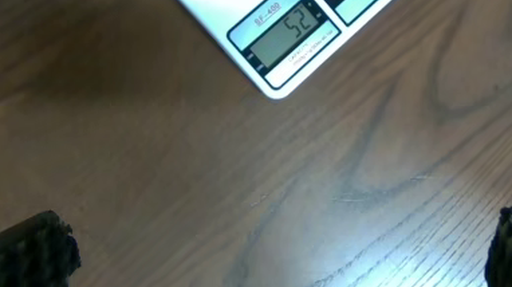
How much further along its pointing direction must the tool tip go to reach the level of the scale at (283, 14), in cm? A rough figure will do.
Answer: Still 24 centimeters.
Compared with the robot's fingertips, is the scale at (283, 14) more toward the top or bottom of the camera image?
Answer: The scale at (283, 14) is closer to the top edge than the robot's fingertips.
